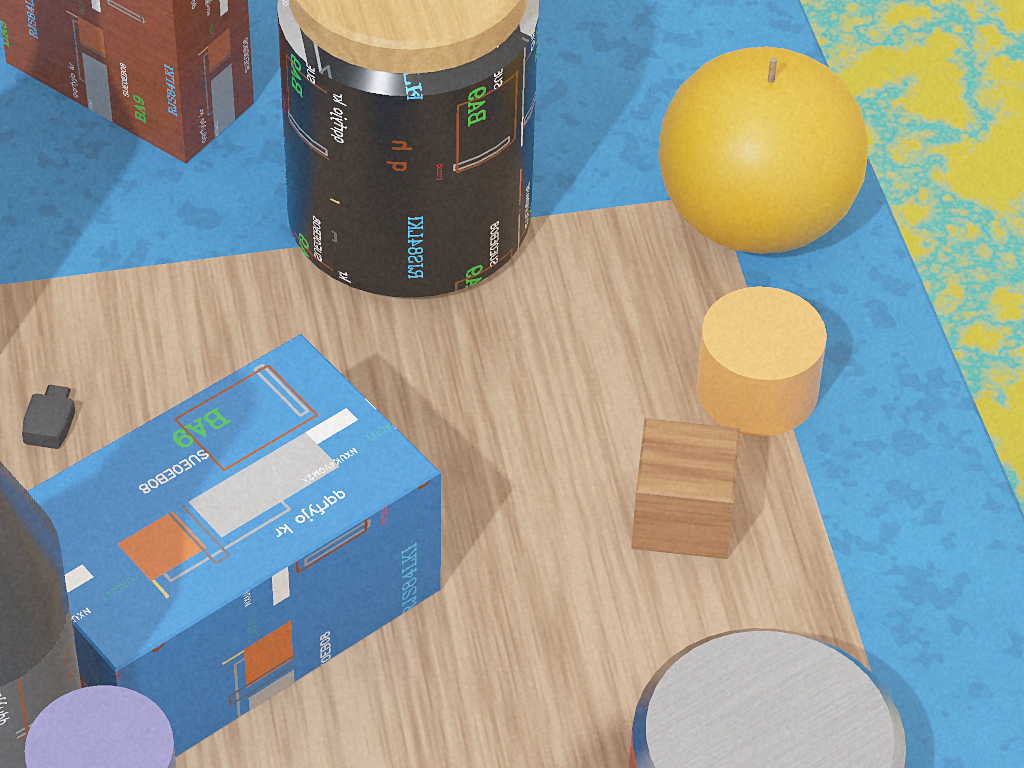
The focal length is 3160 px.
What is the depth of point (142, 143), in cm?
118.6
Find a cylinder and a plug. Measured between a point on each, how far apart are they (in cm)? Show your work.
Cylinder: at (761, 360), depth ≈ 108.2 cm
Plug: at (48, 417), depth ≈ 108.8 cm
Gap across the image ≈ 24.6 cm
Depth gap = 108.8 - 108.2 = 0.6 cm
Total distance = sqrt(gap across the image^2 + depth gap^2) = sqrt(24.6^2 + 0.6^2) = 24.6 cm
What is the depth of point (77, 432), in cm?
109.4
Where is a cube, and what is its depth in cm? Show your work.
Pixel: (685, 488)
Edge pixels: (678, 553), (692, 423)
Span in pixels = sqrt((692 - 678)^2 + (553 - 423)^2) = 131 px
Actual span ≈ 4.4 cm
Depth = focal length * actual span / span in pixels = 3160 * 4.4 / 131 = 106.1 cm
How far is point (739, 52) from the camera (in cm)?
113.1
